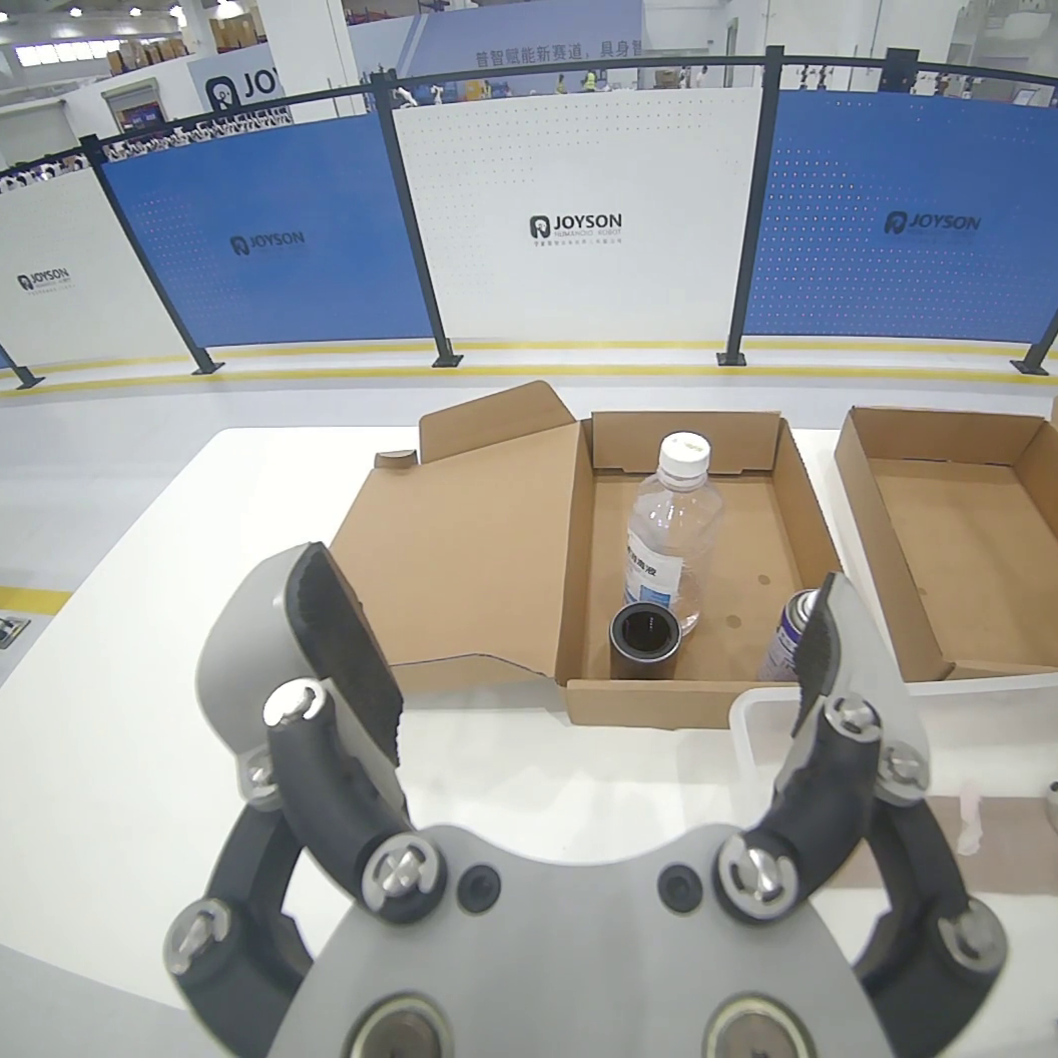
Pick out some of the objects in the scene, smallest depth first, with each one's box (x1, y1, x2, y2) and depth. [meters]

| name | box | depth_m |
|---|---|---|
| clear plastic bottle | [624, 433, 723, 635] | 0.311 |
| purple can | [757, 589, 817, 682] | 0.341 |
| black cylindrical container | [609, 602, 681, 679] | 0.353 |
| open cardboard box | [332, 383, 842, 728] | 0.419 |
| white barrier panel | [395, 88, 760, 342] | 1.996 |
| blue barrier panel | [105, 115, 432, 348] | 2.158 |

